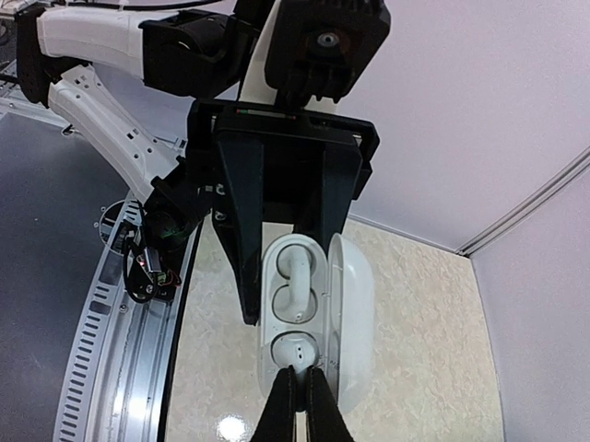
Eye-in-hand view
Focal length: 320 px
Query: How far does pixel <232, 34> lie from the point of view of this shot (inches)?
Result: 7.5 in.
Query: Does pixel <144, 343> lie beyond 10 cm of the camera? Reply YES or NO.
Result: YES.
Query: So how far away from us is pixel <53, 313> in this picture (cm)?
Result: 31.1 cm.
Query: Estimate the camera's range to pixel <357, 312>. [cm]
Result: 9.3 cm.
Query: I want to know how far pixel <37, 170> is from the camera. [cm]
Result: 39.7 cm.
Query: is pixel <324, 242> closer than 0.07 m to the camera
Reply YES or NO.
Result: NO.
